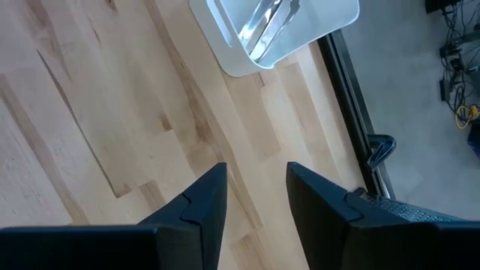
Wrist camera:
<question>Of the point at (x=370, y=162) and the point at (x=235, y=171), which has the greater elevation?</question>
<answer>The point at (x=370, y=162)</answer>
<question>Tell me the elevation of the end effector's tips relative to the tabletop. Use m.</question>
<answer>Approximately 0.20 metres</answer>
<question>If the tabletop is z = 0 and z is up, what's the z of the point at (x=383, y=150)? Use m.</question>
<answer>Approximately 0.03 metres</answer>
